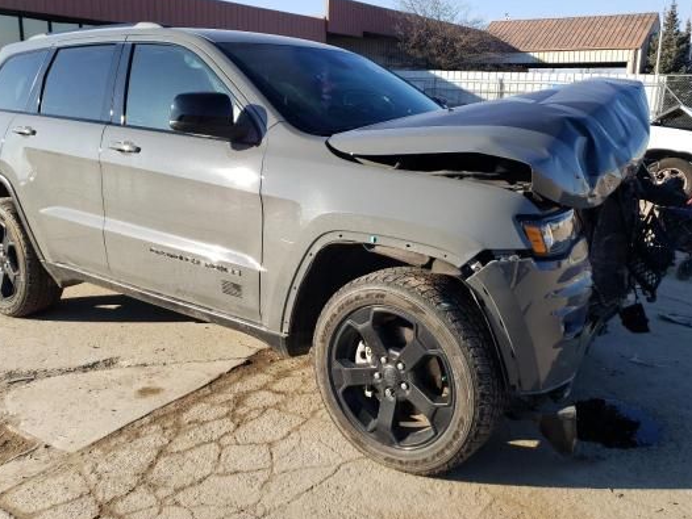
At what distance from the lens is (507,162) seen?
2.69 m

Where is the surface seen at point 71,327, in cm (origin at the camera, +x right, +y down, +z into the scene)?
(-186, 46, 464)

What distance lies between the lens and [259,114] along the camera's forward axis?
3248 mm

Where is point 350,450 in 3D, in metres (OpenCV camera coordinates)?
(0.02, 0.88, 3.17)

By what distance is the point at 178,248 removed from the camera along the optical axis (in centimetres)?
353

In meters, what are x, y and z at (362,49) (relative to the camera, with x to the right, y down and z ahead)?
(0.78, -9.95, 32.01)

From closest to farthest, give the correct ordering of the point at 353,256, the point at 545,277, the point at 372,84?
the point at 545,277 < the point at 353,256 < the point at 372,84

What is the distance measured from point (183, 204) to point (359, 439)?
4.78 feet

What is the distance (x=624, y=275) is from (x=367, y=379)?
5.01ft

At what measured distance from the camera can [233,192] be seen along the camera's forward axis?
10.7ft

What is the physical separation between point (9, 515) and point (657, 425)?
9.61 feet

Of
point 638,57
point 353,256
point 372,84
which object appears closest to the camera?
point 353,256

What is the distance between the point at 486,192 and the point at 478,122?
356mm

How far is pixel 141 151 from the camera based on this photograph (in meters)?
3.64

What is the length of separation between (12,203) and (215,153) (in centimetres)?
206

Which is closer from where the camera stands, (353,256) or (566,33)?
(353,256)

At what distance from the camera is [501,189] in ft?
8.58

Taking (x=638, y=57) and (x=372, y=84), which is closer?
(x=372, y=84)

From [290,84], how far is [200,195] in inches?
29.3

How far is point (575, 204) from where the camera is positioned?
2.65 meters

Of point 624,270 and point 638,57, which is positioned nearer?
point 624,270

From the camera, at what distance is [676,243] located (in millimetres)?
4046

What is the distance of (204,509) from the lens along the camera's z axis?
8.91ft
